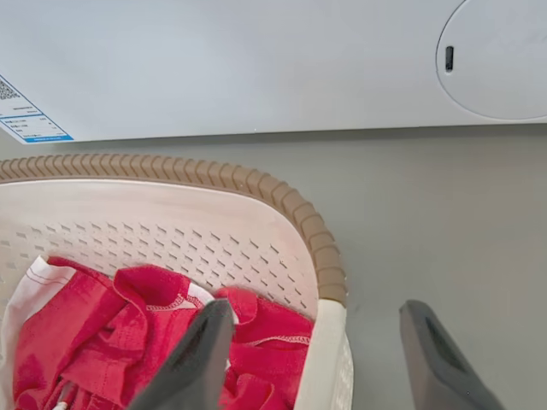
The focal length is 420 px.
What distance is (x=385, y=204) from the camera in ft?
1.016

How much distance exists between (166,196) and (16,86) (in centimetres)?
27.5

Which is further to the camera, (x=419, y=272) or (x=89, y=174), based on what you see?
(x=419, y=272)

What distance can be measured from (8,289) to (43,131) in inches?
8.78

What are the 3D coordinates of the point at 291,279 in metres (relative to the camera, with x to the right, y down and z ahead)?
(0.010, 0.041, 0.225)

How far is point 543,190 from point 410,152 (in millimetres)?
97

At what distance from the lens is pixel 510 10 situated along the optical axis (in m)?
0.200

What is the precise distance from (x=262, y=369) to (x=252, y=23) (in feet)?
0.661

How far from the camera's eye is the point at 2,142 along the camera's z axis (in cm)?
52.9

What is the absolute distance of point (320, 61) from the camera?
26.7 centimetres

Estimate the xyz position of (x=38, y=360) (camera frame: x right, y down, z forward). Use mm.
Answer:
(-151, 101, 273)

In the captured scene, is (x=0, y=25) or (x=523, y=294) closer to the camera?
(x=523, y=294)

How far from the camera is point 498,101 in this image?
0.249 m

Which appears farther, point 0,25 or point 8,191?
point 0,25

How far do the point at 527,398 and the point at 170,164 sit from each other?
0.226 m

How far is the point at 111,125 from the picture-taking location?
408mm

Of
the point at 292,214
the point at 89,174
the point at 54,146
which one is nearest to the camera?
the point at 292,214

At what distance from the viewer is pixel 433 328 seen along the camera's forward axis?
0.277ft

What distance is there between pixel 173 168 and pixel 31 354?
0.188 m

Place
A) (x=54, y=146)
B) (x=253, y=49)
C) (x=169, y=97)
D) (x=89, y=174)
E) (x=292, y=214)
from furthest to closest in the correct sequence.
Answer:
(x=54, y=146) → (x=169, y=97) → (x=253, y=49) → (x=89, y=174) → (x=292, y=214)

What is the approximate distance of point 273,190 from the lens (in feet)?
0.523

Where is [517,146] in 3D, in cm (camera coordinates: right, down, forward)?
(17.7, -4.3, 29.4)

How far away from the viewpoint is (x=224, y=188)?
6.97 inches
